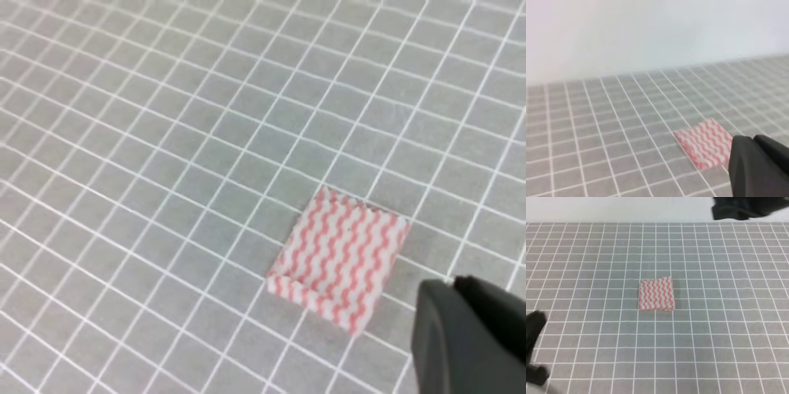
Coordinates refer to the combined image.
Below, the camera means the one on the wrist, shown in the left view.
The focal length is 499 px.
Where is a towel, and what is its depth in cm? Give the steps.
Position in the image: (341, 258)
Edges: (310, 310), (367, 206)
Size in the image = sqrt((367 - 310)^2 + (310 - 206)^2) = 119 px
Physical size ≈ 11.4 cm
Depth = focal length * physical size / size in the image = 499 * 11.4 / 119 = 47.8 cm
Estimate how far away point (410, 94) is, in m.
0.53
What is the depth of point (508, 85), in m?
0.50
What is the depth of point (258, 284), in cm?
47.5
